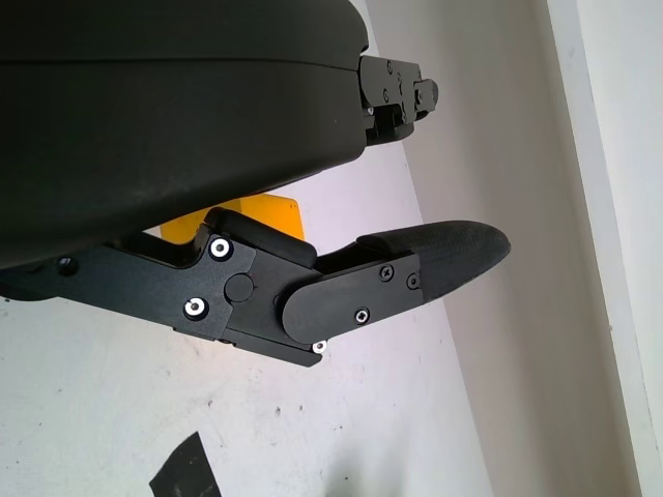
Seen from the camera, the spot at pixel (452, 342) lies at a depth of 0.624 metres.
The range from the camera to the spot at pixel (655, 210) is 0.687 metres.
Between the spot at pixel (645, 170) and the spot at pixel (403, 379), the object deeper in the scene is the spot at pixel (645, 170).
In the real scene, the spot at pixel (655, 210) and the spot at pixel (403, 379) are separated by 0.588 metres, point to point.
From where the picture was taken, the spot at pixel (498, 196) is about 0.712 metres away.
The distance of the spot at pixel (536, 451) from the spot at pixel (498, 196) is about 0.508 metres.
The image puts the spot at pixel (580, 95) at a depth of 0.688 metres.
The camera sees the spot at pixel (536, 451) at a depth of 0.788 metres.
